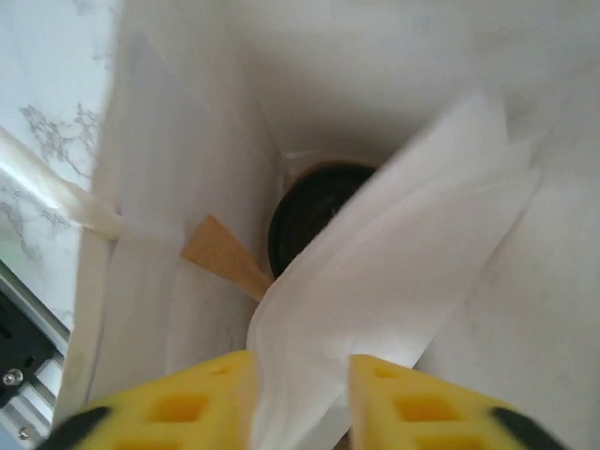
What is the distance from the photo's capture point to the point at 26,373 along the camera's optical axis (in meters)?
0.322

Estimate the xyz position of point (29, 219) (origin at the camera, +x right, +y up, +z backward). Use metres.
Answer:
(-0.249, 0.007, -0.338)

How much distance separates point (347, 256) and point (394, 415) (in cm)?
4.9

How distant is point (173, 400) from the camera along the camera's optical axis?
71mm

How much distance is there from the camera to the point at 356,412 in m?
0.080

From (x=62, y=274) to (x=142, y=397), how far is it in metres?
0.324

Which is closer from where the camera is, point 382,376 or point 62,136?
point 382,376

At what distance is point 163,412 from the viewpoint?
7.0 cm

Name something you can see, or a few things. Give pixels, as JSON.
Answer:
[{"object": "white napkin", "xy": [404, 253]}, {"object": "coffee cup", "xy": [314, 211]}]

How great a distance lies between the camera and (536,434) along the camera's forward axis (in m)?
0.057

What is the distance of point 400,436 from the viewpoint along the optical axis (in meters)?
0.056

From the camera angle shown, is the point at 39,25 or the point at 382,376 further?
the point at 39,25

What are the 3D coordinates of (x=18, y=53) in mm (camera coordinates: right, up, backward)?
(-269, 166, -351)

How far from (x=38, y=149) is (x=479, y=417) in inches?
16.01

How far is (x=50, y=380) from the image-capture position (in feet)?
1.071

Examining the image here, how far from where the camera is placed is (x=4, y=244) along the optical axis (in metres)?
0.337

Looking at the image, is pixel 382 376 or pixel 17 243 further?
pixel 17 243

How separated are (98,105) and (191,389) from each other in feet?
1.152
